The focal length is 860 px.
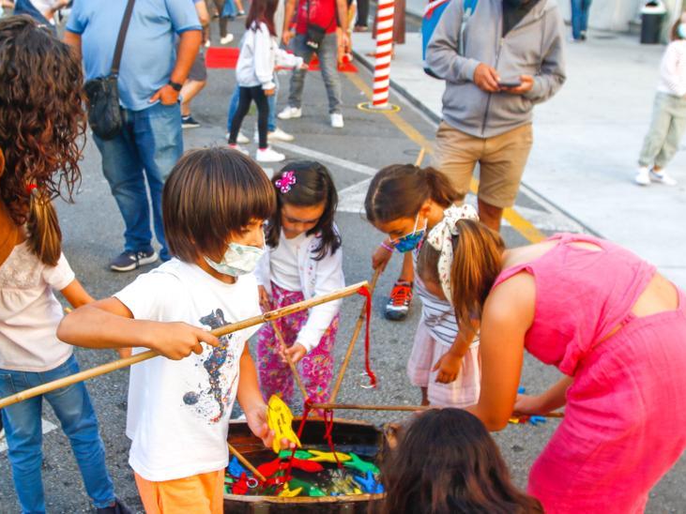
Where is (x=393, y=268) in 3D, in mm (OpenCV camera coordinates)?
(309, 73, 5431)

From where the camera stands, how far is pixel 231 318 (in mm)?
2247

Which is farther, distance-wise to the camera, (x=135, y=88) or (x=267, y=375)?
(x=135, y=88)

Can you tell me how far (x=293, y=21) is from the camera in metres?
9.37

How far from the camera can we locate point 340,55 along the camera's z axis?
9.09 meters

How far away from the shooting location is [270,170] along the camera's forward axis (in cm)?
738

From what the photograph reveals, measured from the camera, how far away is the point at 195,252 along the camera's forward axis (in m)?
2.17

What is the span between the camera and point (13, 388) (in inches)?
104

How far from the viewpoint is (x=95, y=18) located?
15.3ft

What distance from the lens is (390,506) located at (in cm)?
204

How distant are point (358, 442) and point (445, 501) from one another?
1.40 m

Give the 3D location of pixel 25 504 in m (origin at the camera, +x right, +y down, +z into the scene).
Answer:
(-1.05, 0.82, 2.75)

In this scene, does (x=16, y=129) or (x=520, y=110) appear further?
(x=520, y=110)

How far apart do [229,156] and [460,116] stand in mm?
2715

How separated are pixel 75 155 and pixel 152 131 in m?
2.62

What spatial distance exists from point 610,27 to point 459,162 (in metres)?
15.0

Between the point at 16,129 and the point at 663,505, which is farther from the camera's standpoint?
the point at 663,505

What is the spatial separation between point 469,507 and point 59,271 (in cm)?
142

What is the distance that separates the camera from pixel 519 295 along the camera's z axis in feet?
7.34

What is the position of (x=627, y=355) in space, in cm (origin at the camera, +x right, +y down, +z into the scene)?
(69, 24, 221)

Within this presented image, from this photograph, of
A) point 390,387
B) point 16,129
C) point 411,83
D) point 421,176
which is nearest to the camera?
point 16,129

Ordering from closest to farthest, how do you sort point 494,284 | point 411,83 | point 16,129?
point 16,129 → point 494,284 → point 411,83

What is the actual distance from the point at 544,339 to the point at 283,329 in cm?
139
